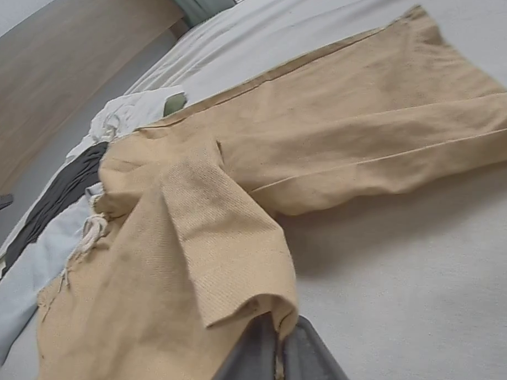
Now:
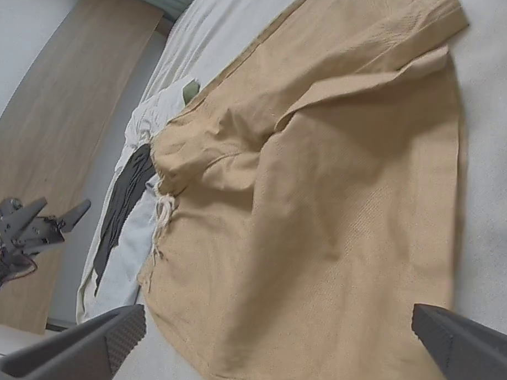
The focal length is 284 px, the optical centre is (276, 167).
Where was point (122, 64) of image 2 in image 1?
[122, 49]
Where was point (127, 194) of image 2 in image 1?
[66, 190]
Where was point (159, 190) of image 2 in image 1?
[95, 205]
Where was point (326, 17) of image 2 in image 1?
[359, 77]
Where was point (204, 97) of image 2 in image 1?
[185, 116]
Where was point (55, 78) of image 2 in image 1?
[51, 36]
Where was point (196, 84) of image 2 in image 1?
[182, 99]
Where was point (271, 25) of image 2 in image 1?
[287, 64]
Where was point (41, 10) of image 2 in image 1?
out of view
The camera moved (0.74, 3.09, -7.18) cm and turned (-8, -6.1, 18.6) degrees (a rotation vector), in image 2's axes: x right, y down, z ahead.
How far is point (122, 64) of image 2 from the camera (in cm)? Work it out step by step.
Same point in image 1: (122, 49)
Lens distortion: too large to triangulate
Estimated depth ≈ 111.7 cm
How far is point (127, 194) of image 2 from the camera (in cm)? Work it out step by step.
Same point in image 1: (66, 190)
Lens distortion: too large to triangulate
Estimated depth ≈ 56.8 cm
